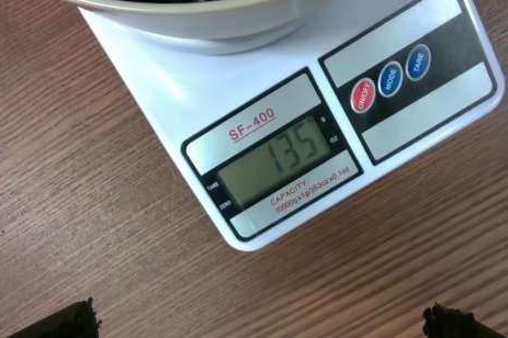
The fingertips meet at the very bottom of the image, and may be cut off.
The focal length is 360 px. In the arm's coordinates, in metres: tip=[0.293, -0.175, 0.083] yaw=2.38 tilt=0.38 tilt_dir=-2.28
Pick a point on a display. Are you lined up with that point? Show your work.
Display: pixel (295, 149)
Where the gripper would land: (273, 249)
Offset right in the picture ≈ 0.010 m
Offset up in the picture ≈ 0.051 m
Picture right, in the arm's axes = (cos(yaw), sin(yaw)) = (cos(2.38), sin(2.38)) = (-0.724, 0.690)
Picture up, in the arm's axes = (-sin(yaw), cos(yaw)) = (-0.690, -0.724)
Move = offset right * picture right + offset up * picture up = 0.010 * (-0.724, 0.690) + 0.051 * (-0.690, -0.724) = (-0.042, -0.030) m
Target = tip + move = (0.293, -0.175) + (-0.042, -0.030) = (0.251, -0.205) m
Distance to move = sqrt((-0.042)^2 + (-0.030)^2) = 0.052 m
Lined up (within 0.02 m)? 0.052 >= 0.02, so no
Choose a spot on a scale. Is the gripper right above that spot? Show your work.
Scale: pixel (288, 120)
Where the gripper would land: (273, 249)
Offset right in the picture ≈ 0.006 m
Offset up in the picture ≈ 0.064 m
Picture right, in the arm's axes = (cos(yaw), sin(yaw)) = (cos(2.38), sin(2.38)) = (-0.724, 0.690)
Picture up, in the arm's axes = (-sin(yaw), cos(yaw)) = (-0.690, -0.724)
Move = offset right * picture right + offset up * picture up = 0.006 * (-0.724, 0.690) + 0.064 * (-0.690, -0.724) = (-0.049, -0.042) m
Target = tip + move = (0.293, -0.175) + (-0.049, -0.042) = (0.244, -0.217) m
Distance to move = sqrt((-0.049)^2 + (-0.042)^2) = 0.065 m
Lined up (within 0.02 m)? 0.065 >= 0.02, so no
